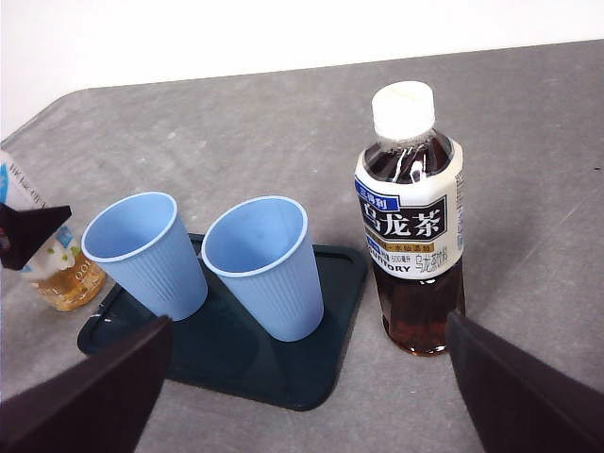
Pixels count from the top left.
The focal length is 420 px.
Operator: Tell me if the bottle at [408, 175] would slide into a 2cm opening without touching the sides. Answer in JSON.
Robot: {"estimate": false}
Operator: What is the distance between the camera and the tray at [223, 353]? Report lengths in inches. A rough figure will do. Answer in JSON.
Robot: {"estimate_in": 15}
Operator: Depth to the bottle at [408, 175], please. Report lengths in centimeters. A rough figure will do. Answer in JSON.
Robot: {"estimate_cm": 22}
